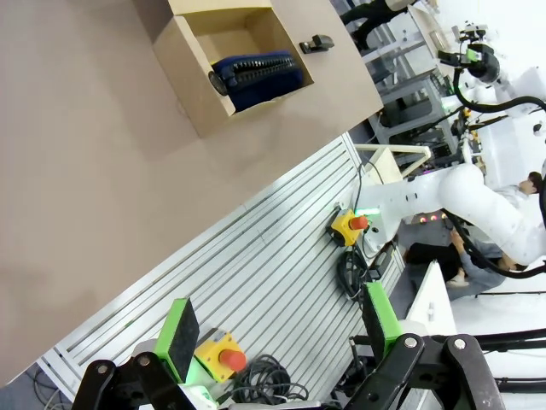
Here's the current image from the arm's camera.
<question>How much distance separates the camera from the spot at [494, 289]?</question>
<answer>approximately 2.319m</answer>
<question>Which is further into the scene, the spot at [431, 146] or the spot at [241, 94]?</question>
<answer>the spot at [431, 146]</answer>
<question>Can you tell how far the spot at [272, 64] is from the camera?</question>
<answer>approximately 0.474m</answer>
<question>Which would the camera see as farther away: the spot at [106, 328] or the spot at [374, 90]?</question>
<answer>the spot at [374, 90]</answer>
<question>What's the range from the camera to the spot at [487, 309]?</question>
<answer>approximately 2.196m</answer>
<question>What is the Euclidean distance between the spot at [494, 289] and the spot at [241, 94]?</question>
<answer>approximately 2.949m</answer>
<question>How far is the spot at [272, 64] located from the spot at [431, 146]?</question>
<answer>approximately 2.223m</answer>
